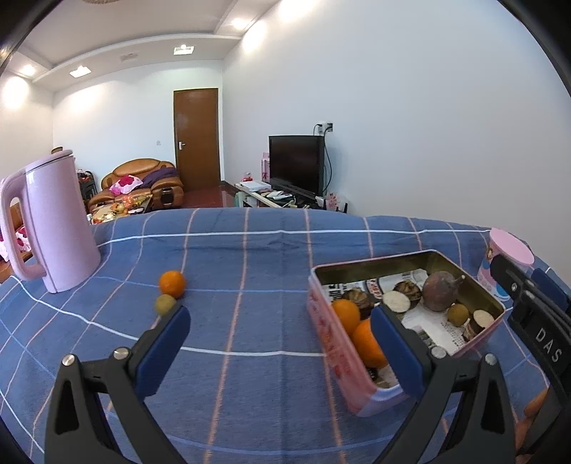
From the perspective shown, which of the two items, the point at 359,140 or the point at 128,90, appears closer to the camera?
the point at 359,140

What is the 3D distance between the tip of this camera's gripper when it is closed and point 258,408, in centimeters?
9.1

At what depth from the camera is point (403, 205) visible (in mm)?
1093

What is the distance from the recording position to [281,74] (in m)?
1.770

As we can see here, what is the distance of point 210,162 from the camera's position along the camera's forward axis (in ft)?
13.038

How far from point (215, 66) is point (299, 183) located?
12.074ft

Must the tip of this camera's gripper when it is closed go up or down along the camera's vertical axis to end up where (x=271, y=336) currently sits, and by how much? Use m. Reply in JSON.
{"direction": "down", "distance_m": 0.055}

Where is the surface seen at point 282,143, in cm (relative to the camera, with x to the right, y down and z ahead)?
(2.9, -88.6, 178.7)

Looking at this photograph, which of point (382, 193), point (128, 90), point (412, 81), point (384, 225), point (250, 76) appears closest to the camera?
point (384, 225)

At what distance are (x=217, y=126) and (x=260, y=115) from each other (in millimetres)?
1873

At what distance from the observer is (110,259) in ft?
1.013

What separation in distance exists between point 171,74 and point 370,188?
4.204m

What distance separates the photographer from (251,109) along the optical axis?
2.525 m

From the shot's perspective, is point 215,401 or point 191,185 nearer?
point 215,401

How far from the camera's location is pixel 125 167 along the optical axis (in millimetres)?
2894

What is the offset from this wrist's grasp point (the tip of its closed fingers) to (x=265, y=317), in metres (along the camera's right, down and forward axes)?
(-0.014, 0.043, 0.093)

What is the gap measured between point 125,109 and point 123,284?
435.0cm

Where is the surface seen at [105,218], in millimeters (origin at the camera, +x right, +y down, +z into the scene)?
(-1491, -219, 1426)

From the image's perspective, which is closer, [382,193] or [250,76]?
[382,193]

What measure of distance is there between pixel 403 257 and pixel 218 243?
256 mm

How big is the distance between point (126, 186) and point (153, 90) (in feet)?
6.638

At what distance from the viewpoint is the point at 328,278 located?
24.3cm

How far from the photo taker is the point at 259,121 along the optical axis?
7.927 ft

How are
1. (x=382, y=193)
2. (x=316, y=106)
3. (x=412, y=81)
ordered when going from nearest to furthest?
(x=412, y=81) → (x=382, y=193) → (x=316, y=106)

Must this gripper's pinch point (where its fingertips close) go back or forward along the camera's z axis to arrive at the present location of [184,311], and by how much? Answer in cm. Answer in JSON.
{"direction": "back", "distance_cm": 3.4}

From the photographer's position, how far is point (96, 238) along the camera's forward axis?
13.13 inches

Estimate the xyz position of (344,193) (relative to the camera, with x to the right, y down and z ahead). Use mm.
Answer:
(472, -365, 1493)
